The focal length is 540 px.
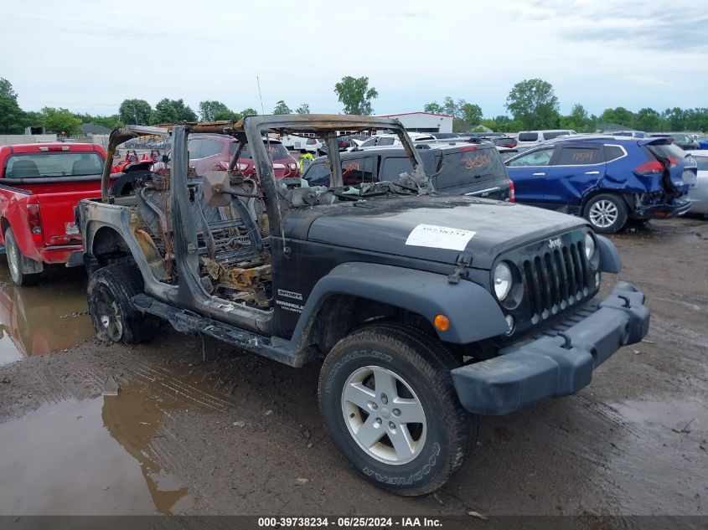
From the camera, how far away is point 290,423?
3.71 m

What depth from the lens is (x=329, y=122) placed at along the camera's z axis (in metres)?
4.05

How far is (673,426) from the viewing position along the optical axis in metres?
3.58

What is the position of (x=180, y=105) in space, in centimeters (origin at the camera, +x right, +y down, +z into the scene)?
(-1106, -1020, 3466)

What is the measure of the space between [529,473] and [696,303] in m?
3.99

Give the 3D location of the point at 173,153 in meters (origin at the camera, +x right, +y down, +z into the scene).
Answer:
(-1.38, -0.85, 4.13)

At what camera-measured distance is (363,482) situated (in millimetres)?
3055

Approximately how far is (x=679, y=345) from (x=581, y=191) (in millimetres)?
5511

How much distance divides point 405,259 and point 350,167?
285 cm

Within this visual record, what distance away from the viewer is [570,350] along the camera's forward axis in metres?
2.63

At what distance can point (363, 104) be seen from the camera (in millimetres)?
49438

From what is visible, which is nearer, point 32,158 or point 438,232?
point 438,232

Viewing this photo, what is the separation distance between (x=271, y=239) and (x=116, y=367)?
2284mm

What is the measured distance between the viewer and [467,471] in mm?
3125

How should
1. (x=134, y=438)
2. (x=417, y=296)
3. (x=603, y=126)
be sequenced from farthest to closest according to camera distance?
1. (x=603, y=126)
2. (x=134, y=438)
3. (x=417, y=296)

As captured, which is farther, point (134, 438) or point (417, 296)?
point (134, 438)

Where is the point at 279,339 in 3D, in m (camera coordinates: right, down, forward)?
(-0.48, 0.48, 3.52)

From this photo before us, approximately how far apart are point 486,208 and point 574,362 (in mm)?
1394

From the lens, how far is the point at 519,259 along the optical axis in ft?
9.26

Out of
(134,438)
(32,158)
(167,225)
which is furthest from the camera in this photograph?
(32,158)

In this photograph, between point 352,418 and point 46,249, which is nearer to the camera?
point 352,418

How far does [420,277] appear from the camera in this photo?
2711mm

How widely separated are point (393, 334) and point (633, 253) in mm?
6826
